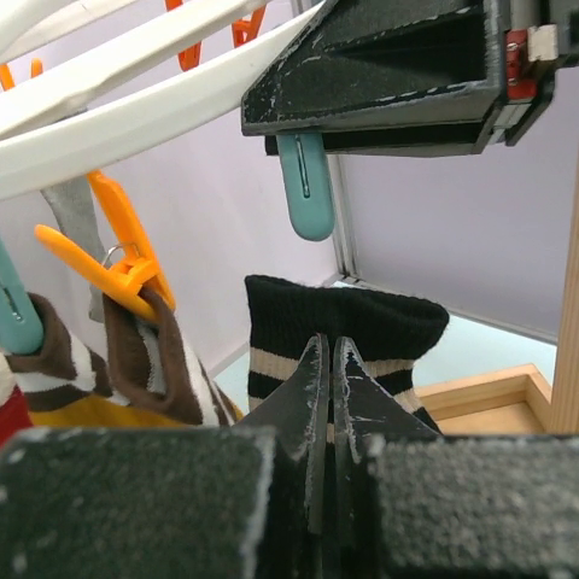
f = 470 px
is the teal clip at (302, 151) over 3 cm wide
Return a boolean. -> False
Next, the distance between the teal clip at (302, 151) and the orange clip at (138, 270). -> roughly 7.3 cm
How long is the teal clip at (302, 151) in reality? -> It's 3.7 cm long.
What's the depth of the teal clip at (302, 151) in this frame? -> Close to 16.1 cm.
